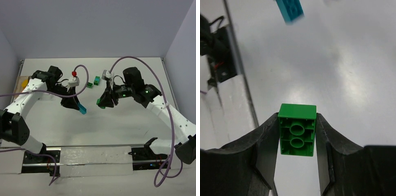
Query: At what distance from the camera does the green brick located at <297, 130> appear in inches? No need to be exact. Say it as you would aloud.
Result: Six inches.
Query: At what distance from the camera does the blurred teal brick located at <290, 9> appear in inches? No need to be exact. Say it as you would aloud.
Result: Ten inches.
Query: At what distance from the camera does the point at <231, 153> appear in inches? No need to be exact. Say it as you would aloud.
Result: Two inches.
